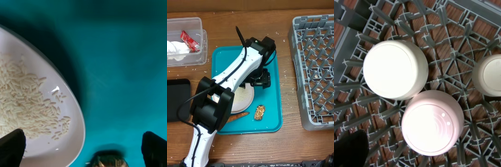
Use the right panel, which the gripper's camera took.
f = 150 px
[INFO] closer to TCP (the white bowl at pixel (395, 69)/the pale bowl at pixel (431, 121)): the pale bowl
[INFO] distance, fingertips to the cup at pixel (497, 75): 14.1 cm
